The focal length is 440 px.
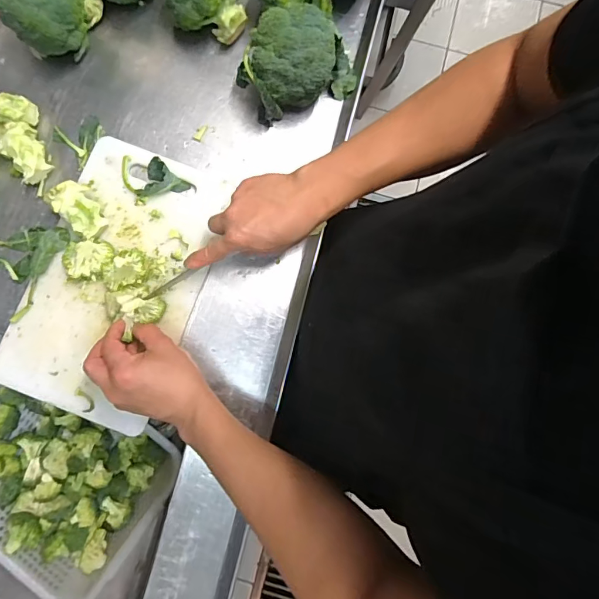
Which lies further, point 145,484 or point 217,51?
point 145,484

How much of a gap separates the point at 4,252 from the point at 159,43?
35.0 centimetres

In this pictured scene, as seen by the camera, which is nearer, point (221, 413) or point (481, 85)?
point (481, 85)

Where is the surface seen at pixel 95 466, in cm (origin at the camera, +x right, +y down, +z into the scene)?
(-36.7, 29.1, 79.1)

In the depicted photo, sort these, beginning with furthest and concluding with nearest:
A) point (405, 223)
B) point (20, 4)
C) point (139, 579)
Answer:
1. point (139, 579)
2. point (20, 4)
3. point (405, 223)

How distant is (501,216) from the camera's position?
0.231m

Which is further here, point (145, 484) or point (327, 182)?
point (145, 484)

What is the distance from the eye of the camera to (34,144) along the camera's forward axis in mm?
491

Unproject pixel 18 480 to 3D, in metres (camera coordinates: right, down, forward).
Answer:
(-0.513, 0.323, 0.792)

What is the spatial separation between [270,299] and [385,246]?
0.783 feet

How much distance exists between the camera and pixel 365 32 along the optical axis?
0.582 meters

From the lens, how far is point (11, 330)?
1.631ft

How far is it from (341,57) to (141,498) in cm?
79.1

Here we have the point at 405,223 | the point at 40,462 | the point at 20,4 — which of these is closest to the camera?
the point at 405,223

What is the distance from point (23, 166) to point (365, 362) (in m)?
0.462

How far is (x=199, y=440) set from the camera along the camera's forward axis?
443 millimetres

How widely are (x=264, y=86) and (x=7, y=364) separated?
0.455m

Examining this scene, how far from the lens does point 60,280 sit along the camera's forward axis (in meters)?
0.509

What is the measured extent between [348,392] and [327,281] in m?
0.127

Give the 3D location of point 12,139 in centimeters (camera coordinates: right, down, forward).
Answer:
(-35.4, -19.5, 47.8)

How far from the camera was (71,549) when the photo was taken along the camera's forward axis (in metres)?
0.780

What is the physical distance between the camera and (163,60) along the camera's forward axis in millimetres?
551

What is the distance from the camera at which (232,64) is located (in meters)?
0.563
